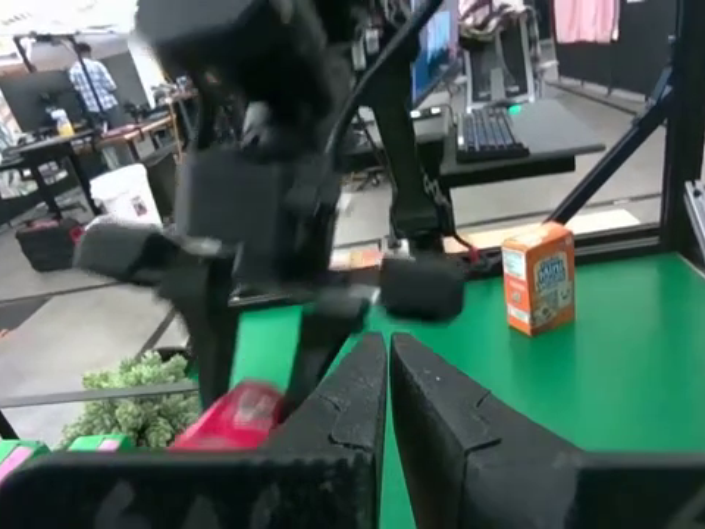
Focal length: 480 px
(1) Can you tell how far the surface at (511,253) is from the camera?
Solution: The surface at (511,253) lies at roughly 22.3 inches from the camera.
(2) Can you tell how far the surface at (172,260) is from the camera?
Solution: The surface at (172,260) lies at roughly 9.1 inches from the camera.
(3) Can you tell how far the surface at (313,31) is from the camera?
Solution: The surface at (313,31) lies at roughly 8.2 inches from the camera.
